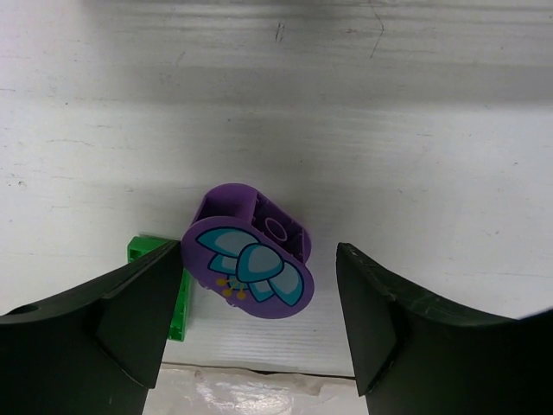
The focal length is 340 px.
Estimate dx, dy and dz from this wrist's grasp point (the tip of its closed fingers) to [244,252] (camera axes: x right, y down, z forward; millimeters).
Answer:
(-5, 1, -9)

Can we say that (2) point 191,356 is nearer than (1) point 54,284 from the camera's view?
No

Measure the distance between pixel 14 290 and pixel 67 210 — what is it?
0.08m

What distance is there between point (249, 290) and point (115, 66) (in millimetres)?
109

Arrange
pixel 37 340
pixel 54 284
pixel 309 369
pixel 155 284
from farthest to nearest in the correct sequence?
1. pixel 309 369
2. pixel 54 284
3. pixel 155 284
4. pixel 37 340

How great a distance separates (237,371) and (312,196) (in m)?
0.14

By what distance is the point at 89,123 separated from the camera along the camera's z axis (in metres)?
0.15

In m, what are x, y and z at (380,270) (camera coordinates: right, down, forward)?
(0.035, 0.019, 0.107)

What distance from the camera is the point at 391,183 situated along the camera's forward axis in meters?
0.15

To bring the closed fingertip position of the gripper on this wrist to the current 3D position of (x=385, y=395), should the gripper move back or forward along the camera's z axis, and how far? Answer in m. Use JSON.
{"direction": "back", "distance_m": 0.065}

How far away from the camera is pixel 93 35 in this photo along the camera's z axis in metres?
0.13

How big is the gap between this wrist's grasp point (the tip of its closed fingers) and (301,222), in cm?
3.0

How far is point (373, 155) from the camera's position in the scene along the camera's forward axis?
14.9cm

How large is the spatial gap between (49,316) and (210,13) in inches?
4.47

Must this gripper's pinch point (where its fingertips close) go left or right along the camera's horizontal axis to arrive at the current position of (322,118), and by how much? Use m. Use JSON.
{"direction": "right", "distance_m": 0.027}

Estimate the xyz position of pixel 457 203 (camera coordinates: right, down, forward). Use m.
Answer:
(0.088, -0.003, 0.158)

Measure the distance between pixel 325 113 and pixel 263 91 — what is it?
27 mm

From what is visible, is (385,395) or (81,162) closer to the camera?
(385,395)

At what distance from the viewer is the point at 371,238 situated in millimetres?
170

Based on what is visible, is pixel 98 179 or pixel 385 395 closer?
pixel 385 395

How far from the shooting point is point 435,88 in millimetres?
134

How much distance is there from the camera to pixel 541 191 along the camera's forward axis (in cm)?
15.3

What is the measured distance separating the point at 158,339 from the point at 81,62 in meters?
0.11

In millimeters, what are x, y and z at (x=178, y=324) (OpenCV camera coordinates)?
(-52, 65, 193)

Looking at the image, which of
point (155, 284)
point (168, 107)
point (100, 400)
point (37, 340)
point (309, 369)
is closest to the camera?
point (37, 340)

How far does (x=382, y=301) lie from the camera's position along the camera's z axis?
3.40 inches

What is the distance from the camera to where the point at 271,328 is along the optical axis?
207 millimetres
